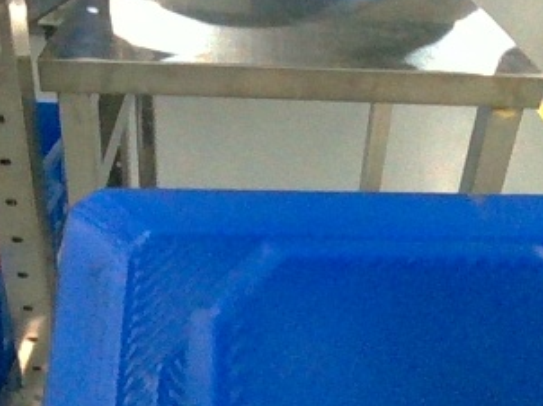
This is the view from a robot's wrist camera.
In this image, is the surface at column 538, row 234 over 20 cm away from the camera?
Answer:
No.
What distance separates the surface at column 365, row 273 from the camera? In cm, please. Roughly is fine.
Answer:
8 cm.
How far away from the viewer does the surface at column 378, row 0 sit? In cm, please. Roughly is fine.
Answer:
102 cm.
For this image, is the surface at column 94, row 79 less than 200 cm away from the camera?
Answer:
Yes.
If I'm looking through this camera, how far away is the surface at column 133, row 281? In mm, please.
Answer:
79 mm.
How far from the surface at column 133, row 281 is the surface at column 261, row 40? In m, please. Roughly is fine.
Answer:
0.80 m.
